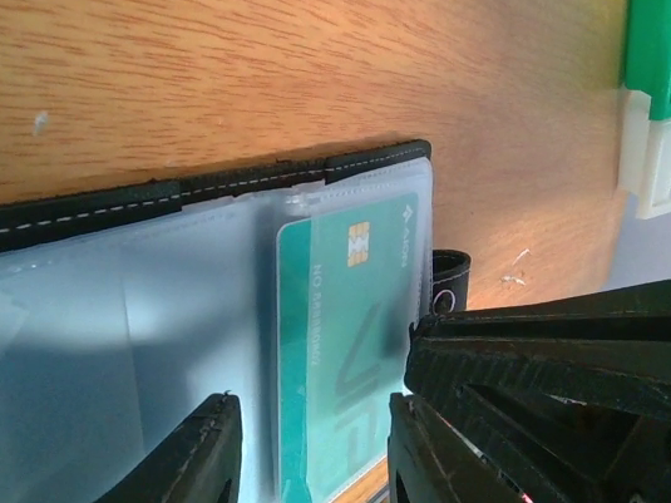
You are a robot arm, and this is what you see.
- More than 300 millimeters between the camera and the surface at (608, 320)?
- no
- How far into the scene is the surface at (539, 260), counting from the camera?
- 326 millimeters
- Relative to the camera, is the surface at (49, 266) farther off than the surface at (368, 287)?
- no
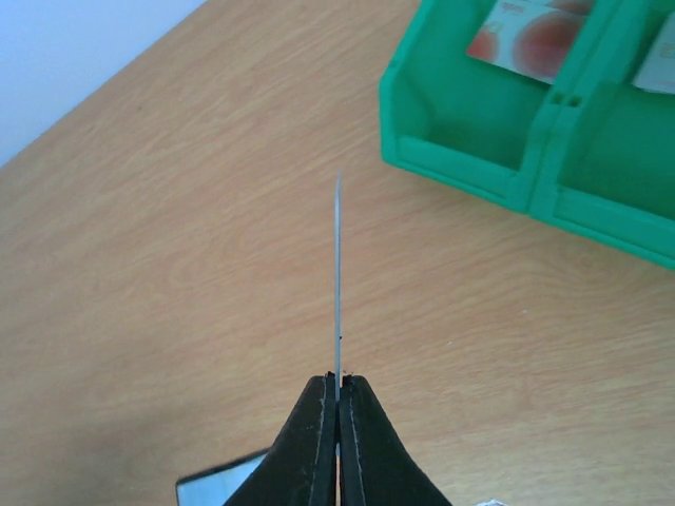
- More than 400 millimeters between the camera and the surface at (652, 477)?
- no
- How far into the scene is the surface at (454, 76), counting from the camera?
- 339 millimeters
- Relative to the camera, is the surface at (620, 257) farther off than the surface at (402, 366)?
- no
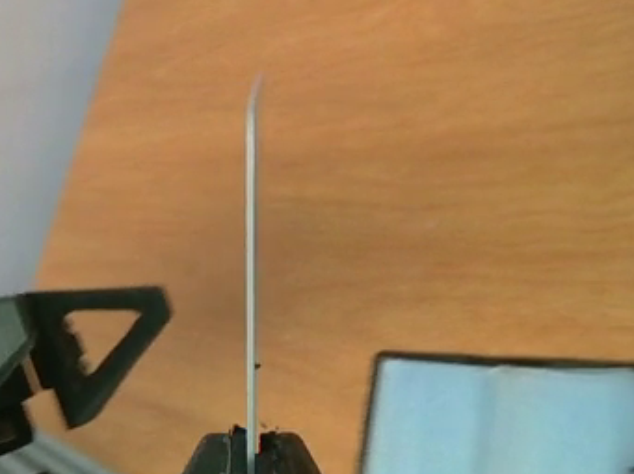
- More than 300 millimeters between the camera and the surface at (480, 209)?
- yes
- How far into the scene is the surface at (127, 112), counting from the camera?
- 680 millimeters
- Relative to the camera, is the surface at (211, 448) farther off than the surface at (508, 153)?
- no
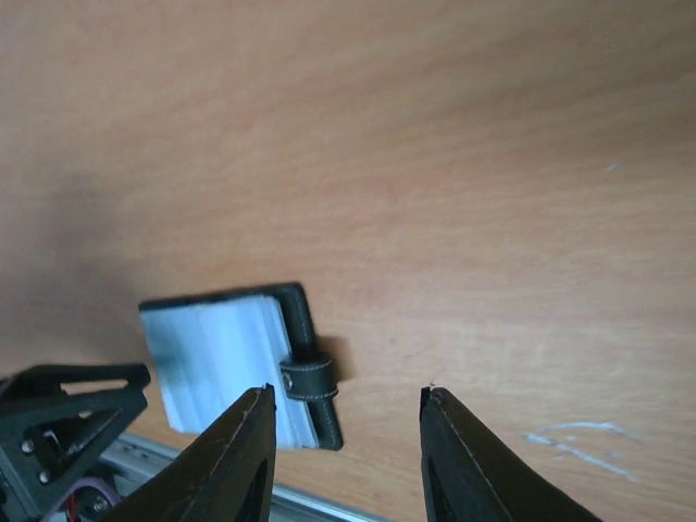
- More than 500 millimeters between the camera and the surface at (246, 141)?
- no
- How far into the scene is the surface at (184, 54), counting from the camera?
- 245 millimeters
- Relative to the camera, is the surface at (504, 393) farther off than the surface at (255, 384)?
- no
